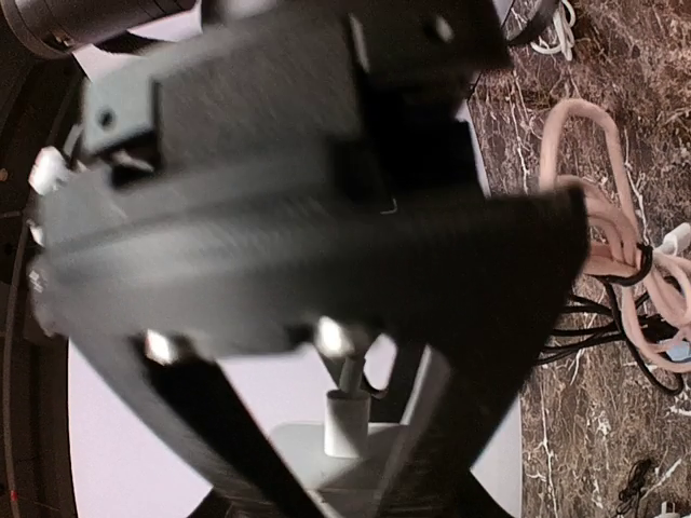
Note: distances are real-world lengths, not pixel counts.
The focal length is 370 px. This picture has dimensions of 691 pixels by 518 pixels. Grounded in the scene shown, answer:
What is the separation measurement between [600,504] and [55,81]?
349.2cm

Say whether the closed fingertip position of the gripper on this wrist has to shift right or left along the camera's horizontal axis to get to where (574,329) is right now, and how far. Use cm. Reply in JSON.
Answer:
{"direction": "right", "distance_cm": 34.7}

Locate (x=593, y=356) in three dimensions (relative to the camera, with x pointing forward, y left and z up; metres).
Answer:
(0.411, -0.351, -0.132)

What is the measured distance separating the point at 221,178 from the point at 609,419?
21.07 inches

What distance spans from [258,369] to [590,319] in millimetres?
568

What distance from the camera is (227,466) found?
0.05 meters

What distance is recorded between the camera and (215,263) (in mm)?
38

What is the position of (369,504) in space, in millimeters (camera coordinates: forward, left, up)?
(65, -7, -51)

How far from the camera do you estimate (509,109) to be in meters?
0.62

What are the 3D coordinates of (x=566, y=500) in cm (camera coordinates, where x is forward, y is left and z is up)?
(41.8, -36.0, -37.6)

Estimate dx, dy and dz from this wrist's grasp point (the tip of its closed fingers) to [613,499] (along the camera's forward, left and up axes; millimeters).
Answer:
(224, -359, -257)

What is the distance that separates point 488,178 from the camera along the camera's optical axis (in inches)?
29.46

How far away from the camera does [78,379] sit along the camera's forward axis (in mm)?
649

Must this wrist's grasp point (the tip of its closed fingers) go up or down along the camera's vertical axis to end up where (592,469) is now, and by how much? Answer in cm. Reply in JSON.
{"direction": "down", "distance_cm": 24.0}

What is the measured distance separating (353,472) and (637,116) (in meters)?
0.46

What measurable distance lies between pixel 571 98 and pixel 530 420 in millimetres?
539

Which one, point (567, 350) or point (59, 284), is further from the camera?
point (567, 350)

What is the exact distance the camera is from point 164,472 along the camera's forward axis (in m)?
0.59

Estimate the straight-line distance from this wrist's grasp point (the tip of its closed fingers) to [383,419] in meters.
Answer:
0.04

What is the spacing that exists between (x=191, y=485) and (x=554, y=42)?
99.5 centimetres

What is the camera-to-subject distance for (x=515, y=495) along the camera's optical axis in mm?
577

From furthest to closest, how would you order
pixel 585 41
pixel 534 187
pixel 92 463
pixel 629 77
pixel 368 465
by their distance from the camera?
pixel 92 463 → pixel 534 187 → pixel 585 41 → pixel 629 77 → pixel 368 465

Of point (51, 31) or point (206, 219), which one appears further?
point (51, 31)

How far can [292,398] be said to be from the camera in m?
0.65

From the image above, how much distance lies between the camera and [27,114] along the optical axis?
6.348 feet

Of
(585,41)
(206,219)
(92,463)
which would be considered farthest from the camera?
(92,463)

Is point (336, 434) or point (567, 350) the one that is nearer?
point (336, 434)
